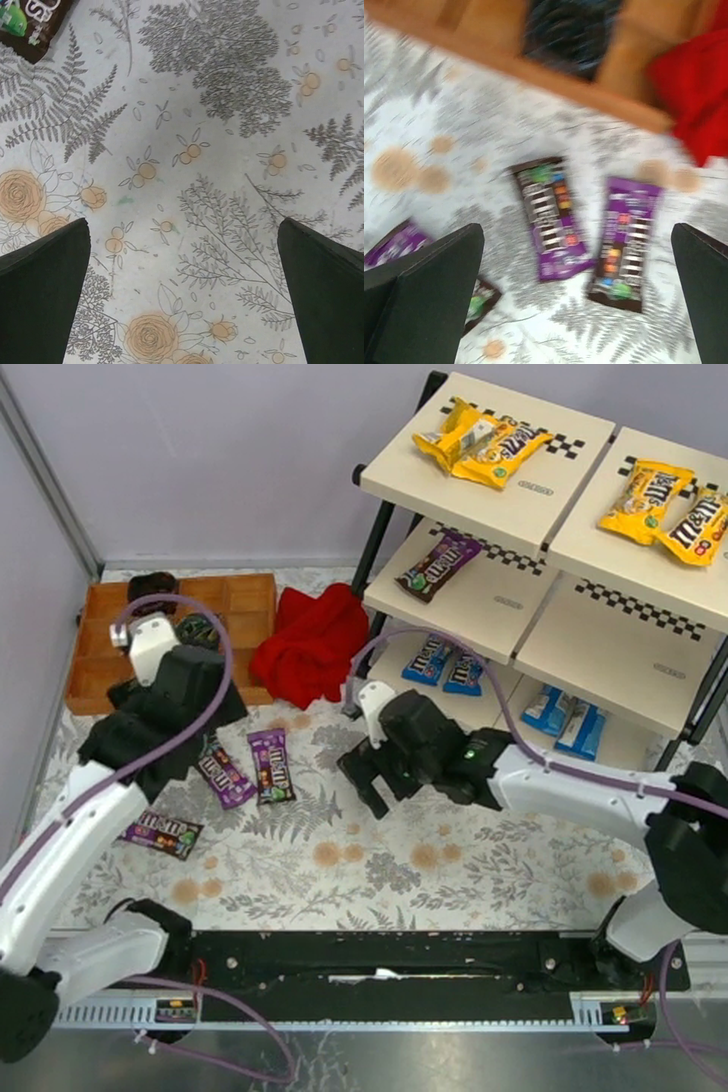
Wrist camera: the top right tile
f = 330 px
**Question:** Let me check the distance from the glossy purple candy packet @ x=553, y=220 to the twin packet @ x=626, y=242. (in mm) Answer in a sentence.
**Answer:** I'd say 79 millimetres.

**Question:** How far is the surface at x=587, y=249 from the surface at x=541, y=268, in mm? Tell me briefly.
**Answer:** 50 millimetres

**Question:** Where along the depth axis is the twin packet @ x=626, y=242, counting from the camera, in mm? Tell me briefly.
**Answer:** Estimated at 331 millimetres.

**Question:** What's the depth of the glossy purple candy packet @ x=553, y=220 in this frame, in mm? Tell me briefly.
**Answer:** Roughly 334 millimetres.

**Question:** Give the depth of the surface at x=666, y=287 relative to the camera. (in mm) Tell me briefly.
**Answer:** Depth: 345 millimetres.

